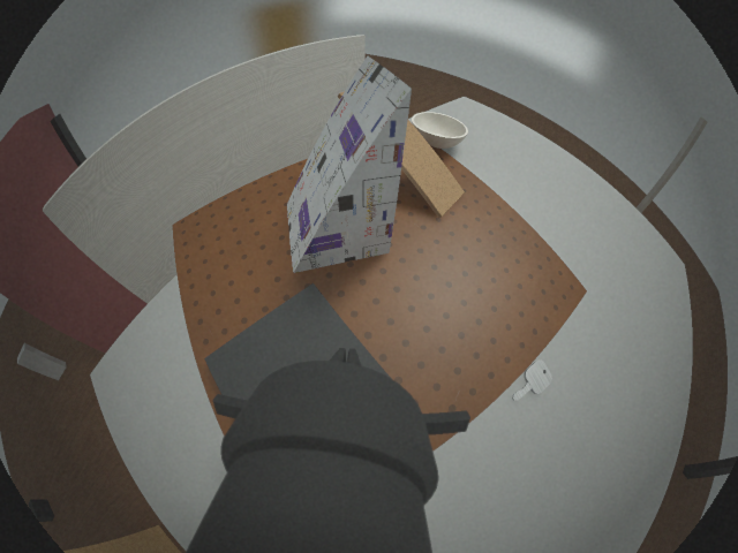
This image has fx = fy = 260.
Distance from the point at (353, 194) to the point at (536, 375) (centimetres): 21.2
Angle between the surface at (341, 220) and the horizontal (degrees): 90
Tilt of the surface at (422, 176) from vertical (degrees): 57
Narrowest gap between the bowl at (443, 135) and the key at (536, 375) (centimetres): 28.5
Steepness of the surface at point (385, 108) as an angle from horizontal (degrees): 59
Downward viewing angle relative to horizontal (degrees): 61
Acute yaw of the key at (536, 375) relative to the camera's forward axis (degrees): 62
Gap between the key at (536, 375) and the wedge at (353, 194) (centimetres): 16.6
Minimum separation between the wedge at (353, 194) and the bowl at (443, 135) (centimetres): 12.0
